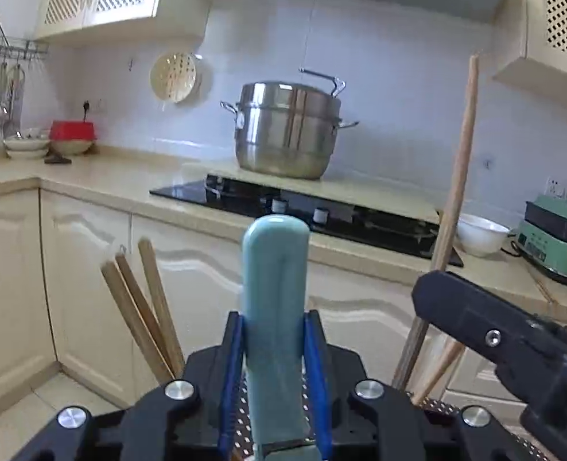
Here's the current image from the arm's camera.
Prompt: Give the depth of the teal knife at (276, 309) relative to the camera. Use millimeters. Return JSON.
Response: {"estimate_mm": 114}

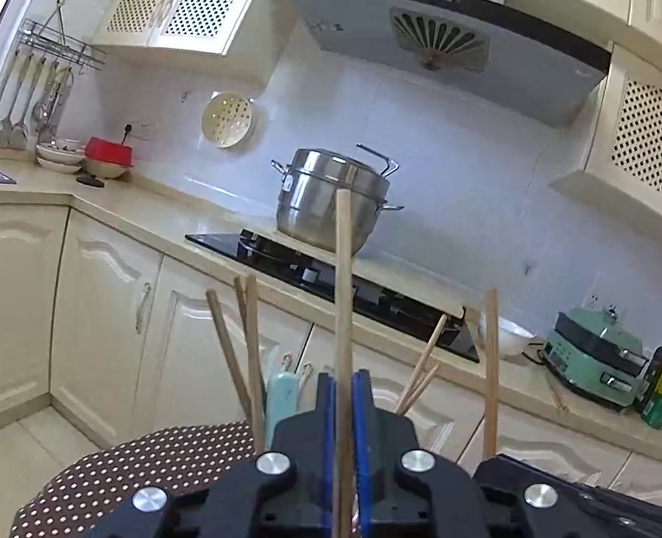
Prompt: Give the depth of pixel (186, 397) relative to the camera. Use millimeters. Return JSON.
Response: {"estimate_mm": 918}

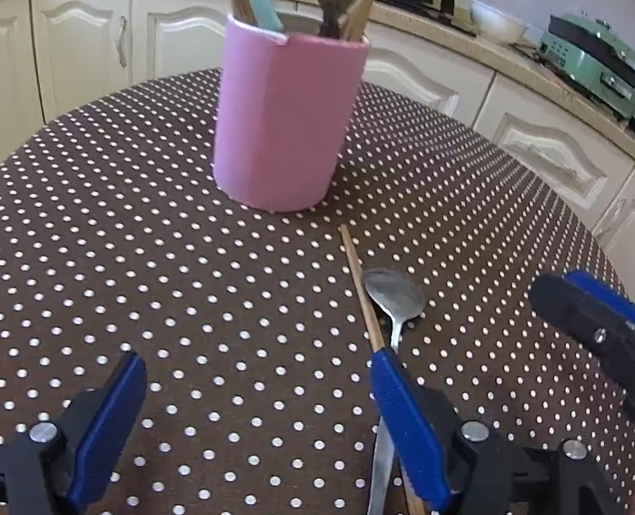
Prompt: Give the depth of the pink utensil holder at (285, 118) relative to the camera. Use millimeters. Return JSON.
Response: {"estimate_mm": 185}

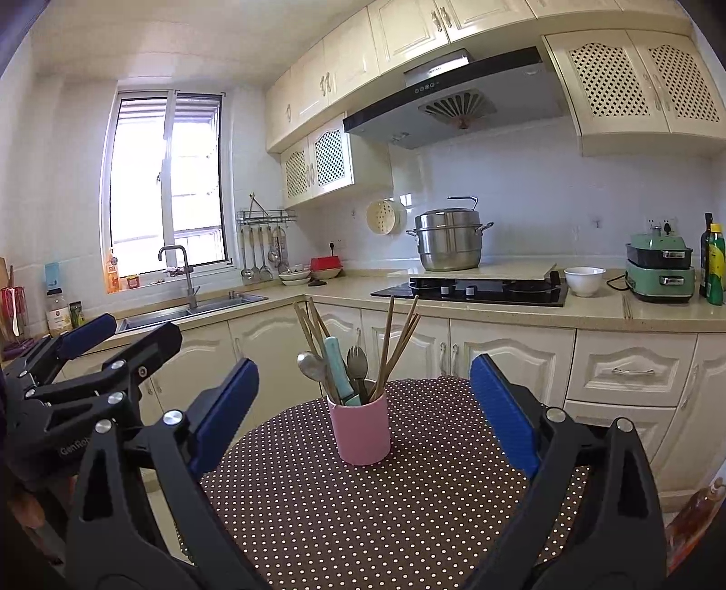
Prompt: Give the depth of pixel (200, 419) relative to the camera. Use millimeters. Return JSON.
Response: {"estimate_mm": 72}

